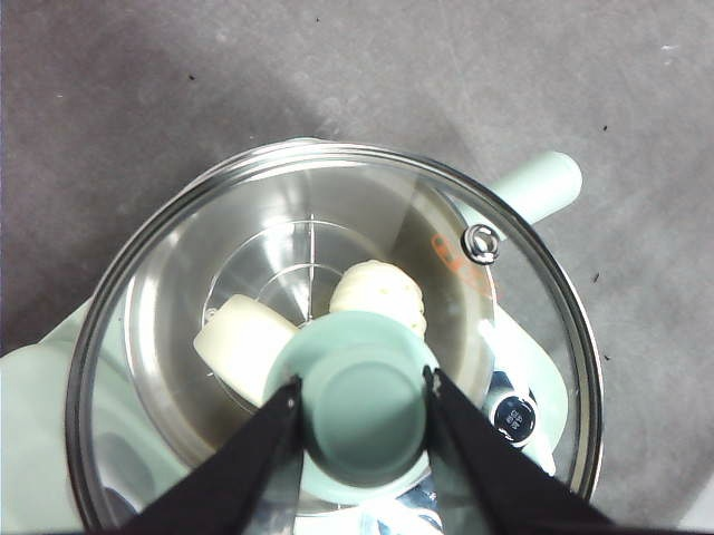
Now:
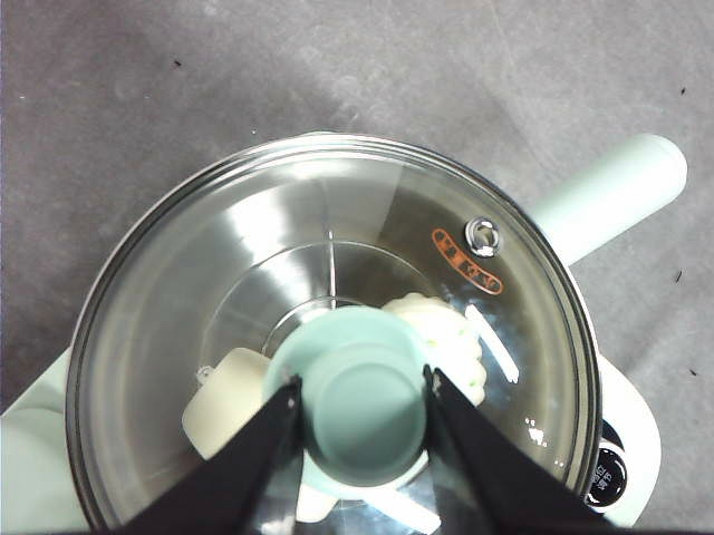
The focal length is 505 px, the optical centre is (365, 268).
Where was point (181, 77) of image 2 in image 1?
[194, 89]
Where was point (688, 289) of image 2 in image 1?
[604, 288]
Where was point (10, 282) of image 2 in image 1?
[38, 247]
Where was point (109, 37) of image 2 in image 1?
[136, 52]
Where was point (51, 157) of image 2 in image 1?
[81, 147]
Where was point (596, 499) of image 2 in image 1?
[511, 437]
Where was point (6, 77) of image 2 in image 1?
[46, 78]
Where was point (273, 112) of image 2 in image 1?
[269, 122]
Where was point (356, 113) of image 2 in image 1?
[337, 128]
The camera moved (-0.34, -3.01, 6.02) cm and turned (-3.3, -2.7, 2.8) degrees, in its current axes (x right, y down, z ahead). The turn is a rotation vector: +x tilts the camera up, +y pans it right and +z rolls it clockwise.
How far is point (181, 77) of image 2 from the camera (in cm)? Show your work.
Match in image 1: (194, 89)
Lens distortion: small
Corrected for the turn = (194, 89) rotated by (3.3, 2.7, -2.8) degrees = (207, 67)
Parallax in x = 207 - 181 = 26 px
Pixels from centre = 207 - 365 = -158 px
Depth = (focal length * move right - pixels from centre * move ahead) / parallax = (505 * (-0.34) - (-158) * 6.02) / 26 = (-171.7 - (-951.16)) / 26 = 779.46 / 26 = 30.0 cm
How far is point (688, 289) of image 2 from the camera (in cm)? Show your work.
Match in image 1: (604, 288)
Lens distortion: small
Corrected for the turn = (604, 288) rotated by (3.3, 2.7, -2.8) degrees = (634, 246)
Parallax in x = 634 - 688 = -54 px
Pixels from centre = 634 - 365 = 269 px
Depth = (focal length * move right - pixels from centre * move ahead) / parallax = (505 * (-0.34) - 269 * 6.02) / (-54) = (-171.7 - 1619.38) / (-54) = -1791.08 / (-54) = 33.2 cm
